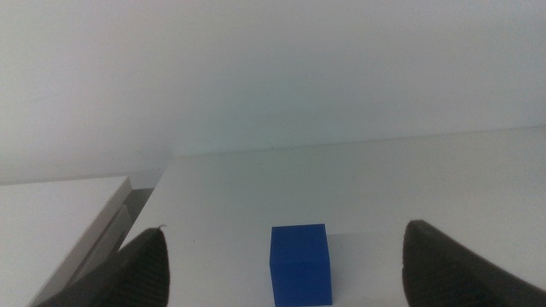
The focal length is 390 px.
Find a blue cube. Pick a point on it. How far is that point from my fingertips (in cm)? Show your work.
Where the fingertips would meet: at (285, 254), depth ≈ 11.9 cm
Blue cube: at (299, 255), depth ≈ 31.5 cm
Forward = object depth - fingertip depth = 31.5 - 11.9 = 19.6 cm
Right of the fingertips ≈ 1.8 cm
Down from the fingertips ≈ 5.2 cm
Total distance = √(forward² + right² + down²) = √(19.6² + 1.8² + 5.2²) = 20.4 cm
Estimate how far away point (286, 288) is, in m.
0.32
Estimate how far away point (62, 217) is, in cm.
50.8
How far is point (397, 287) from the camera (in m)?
0.35
